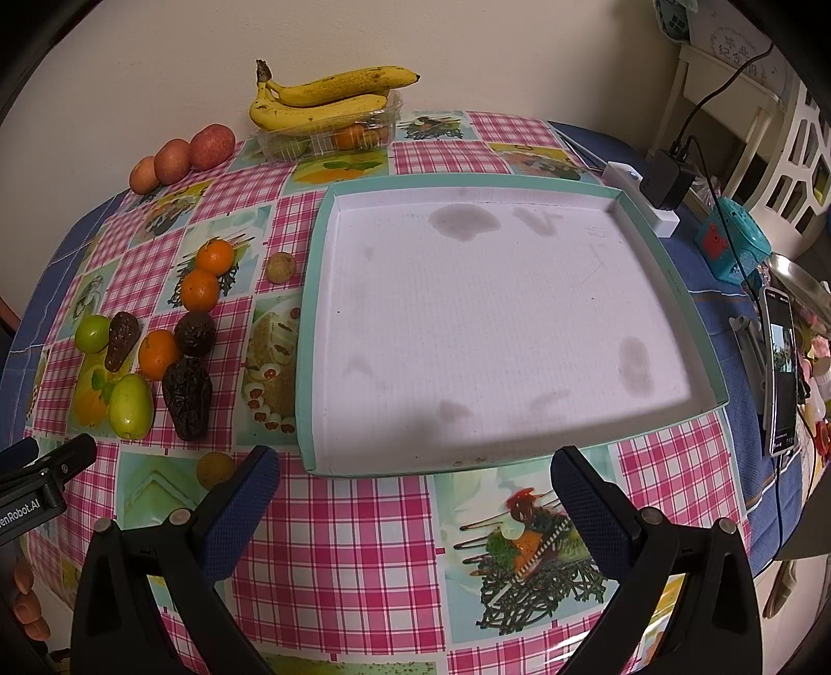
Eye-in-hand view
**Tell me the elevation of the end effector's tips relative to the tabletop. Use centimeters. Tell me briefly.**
The fingertips are 4.9 centimeters off the tabletop.

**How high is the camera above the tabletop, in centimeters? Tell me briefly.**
The camera is 18.1 centimeters above the tabletop.

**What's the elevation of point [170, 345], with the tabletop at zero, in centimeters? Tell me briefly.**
Point [170, 345] is 2.1 centimeters above the tabletop.

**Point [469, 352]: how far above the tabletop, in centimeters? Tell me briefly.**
Measured up from the tabletop, point [469, 352] is at 0.0 centimeters.

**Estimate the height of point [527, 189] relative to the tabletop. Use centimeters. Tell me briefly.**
Point [527, 189] is 2.1 centimeters above the tabletop.

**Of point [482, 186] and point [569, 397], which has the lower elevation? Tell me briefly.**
Of point [482, 186] and point [569, 397], point [569, 397] is lower.

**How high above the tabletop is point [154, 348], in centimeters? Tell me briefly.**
Point [154, 348] is 2.9 centimeters above the tabletop.

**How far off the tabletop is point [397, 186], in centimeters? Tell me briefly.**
Measured up from the tabletop, point [397, 186] is at 2.5 centimeters.

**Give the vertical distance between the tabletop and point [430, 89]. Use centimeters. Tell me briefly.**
Measured up from the tabletop, point [430, 89] is at 4.1 centimeters.

